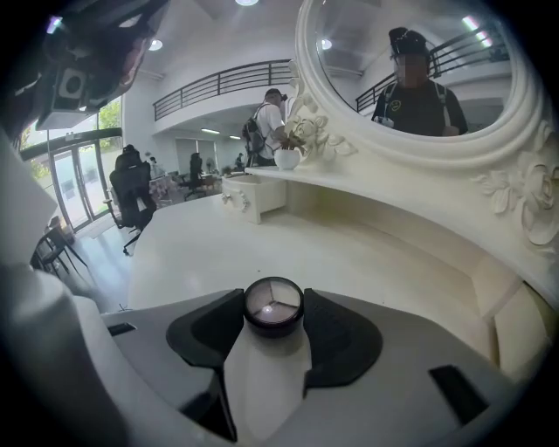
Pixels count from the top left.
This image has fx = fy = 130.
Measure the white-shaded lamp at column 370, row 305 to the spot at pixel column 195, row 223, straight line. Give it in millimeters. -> I can't spot any white-shaded lamp.
